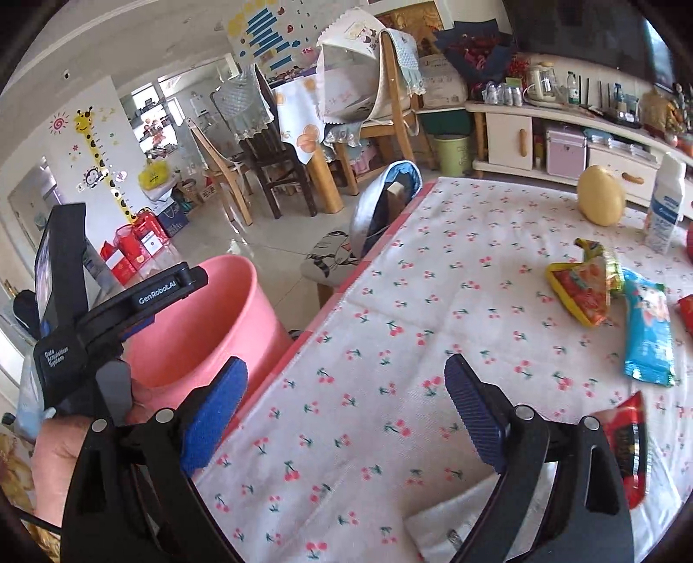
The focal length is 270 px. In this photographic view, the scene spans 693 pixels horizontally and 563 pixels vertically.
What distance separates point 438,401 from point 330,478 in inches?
3.86

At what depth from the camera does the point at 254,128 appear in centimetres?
112.5

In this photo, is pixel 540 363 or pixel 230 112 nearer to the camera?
pixel 540 363

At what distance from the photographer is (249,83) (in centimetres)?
92.2

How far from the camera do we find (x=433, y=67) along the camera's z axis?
41.95 inches

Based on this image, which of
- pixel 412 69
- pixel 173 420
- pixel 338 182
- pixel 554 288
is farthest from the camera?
pixel 338 182

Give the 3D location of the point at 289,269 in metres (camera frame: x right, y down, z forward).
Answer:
(-0.275, -0.082, 1.239)

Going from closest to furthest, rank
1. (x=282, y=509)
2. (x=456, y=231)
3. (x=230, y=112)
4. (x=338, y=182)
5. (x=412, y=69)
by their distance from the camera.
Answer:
(x=282, y=509), (x=456, y=231), (x=412, y=69), (x=230, y=112), (x=338, y=182)

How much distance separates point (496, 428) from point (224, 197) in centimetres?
223.5

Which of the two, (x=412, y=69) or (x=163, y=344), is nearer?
(x=163, y=344)

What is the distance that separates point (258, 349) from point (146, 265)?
2851 mm

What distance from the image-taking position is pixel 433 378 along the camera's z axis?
19.2 centimetres

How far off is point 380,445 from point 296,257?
1183mm

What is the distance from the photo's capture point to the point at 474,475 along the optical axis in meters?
0.128

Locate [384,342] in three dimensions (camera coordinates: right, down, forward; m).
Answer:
(0.032, 0.049, 0.231)

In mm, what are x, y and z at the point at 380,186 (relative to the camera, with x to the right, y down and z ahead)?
(56, -178, 445)

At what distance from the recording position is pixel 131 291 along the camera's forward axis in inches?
4.54

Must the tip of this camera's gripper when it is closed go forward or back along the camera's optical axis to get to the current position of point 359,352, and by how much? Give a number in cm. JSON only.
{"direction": "forward", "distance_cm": 10.2}

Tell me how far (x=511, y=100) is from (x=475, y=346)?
131.5 centimetres

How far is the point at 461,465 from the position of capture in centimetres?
13.7

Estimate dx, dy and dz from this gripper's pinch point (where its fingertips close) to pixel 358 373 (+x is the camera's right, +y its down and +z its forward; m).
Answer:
(0.008, 0.036, 0.087)

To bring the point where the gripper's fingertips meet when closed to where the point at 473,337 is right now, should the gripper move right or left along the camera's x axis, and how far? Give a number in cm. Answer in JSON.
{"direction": "right", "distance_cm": 10.5}

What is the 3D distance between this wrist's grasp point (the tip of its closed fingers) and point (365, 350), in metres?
0.105

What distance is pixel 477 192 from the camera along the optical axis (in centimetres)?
37.2

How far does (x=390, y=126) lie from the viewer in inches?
45.25

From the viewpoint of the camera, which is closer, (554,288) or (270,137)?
(554,288)

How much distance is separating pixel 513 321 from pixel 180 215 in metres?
3.256
